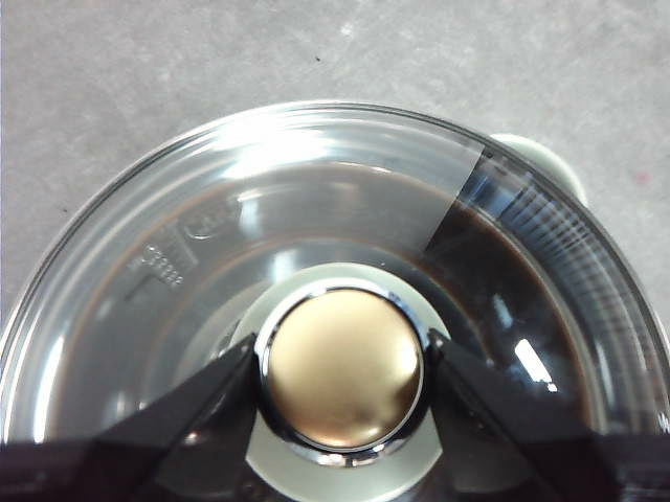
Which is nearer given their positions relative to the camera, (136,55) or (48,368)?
(48,368)

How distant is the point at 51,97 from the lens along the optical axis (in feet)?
1.232

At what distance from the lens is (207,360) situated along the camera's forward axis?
202mm

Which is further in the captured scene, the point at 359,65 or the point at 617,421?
the point at 359,65

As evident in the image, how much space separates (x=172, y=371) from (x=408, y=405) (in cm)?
12.9

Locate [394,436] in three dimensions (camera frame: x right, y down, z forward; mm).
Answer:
(11, 41, 104)

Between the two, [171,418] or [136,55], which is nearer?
[171,418]

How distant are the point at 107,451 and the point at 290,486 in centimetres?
7.6

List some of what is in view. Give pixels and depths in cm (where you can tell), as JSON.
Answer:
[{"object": "silver-topped knob", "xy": [342, 366], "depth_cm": 10.6}, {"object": "glass lid", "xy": [314, 187]}]

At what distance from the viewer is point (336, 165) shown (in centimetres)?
20.4

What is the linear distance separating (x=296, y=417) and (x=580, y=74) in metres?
0.420

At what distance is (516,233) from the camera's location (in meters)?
0.193

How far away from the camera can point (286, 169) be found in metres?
0.204

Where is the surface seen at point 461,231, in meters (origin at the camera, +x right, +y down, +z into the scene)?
(0.050, -0.008, 0.201)

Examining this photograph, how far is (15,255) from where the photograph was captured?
0.331 meters

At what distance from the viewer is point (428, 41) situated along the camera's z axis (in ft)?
1.361

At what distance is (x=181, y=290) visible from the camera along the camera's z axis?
0.201m

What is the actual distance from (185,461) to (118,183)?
0.157 meters
